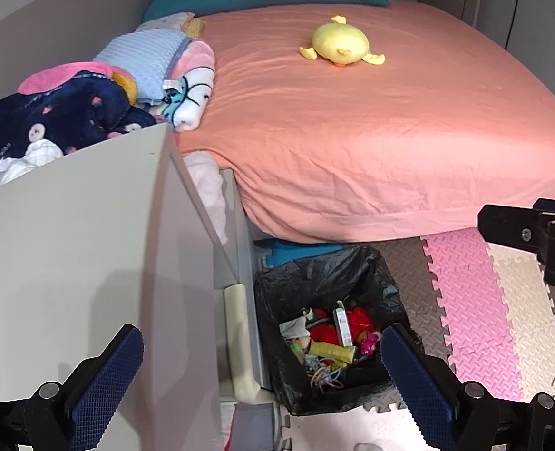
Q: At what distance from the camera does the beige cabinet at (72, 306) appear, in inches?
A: ~5.5in.
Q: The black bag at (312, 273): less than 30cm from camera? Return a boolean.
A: False
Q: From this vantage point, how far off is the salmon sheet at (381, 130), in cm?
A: ~63.8cm.
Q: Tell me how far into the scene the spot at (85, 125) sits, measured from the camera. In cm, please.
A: ~35.4cm.
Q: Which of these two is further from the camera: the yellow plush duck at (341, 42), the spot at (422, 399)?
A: The yellow plush duck at (341, 42).
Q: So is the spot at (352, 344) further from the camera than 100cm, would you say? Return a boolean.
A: False
